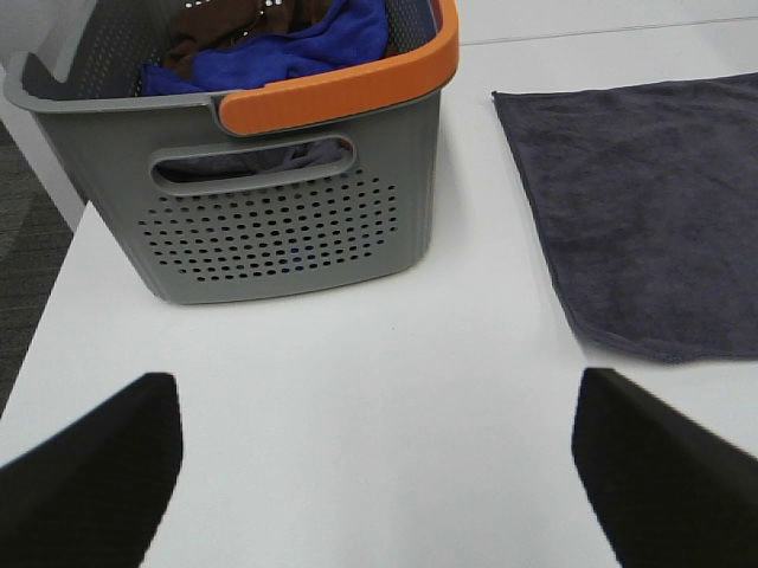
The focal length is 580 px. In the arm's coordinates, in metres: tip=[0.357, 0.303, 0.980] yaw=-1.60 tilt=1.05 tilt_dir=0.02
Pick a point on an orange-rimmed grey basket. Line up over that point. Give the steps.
Orange-rimmed grey basket: at (344, 221)
Where the gripper would land: below the picture
Gap right in the picture ~ -0.033 m
Gap up in the picture ~ 0.220 m
Picture right, in the arm's axes = (cos(yaw), sin(yaw)) = (cos(-1.60), sin(-1.60)) = (-0.029, -1.000)
Picture up, in the arm's axes = (-sin(yaw), cos(yaw)) = (1.000, -0.029)
Move = gap right * picture right + gap up * picture up = -0.033 * (-0.029, -1.000) + 0.220 * (1.000, -0.029) = (0.221, 0.027) m
Target = tip + move = (0.357, 0.303) + (0.221, 0.027) = (0.578, 0.330) m
Distance to move = sqrt(0.221**2 + 0.027**2) = 0.223 m
Already lined up (within 0.02 m)? 0.223 >= 0.02, so no
